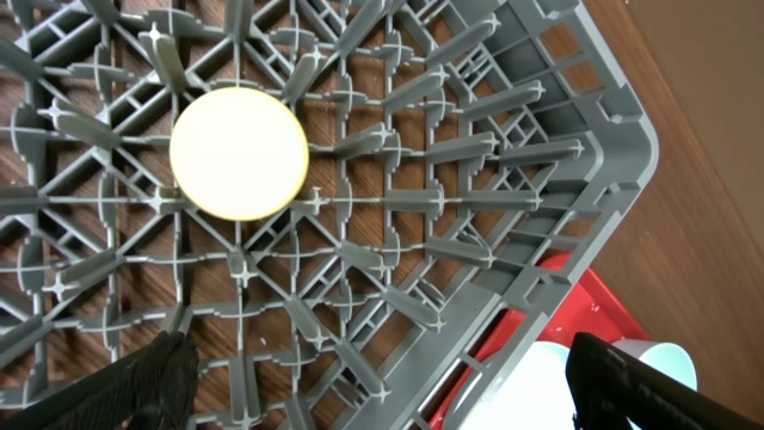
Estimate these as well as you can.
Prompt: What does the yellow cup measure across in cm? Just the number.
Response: 5.6

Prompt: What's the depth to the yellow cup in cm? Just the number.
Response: 16.4

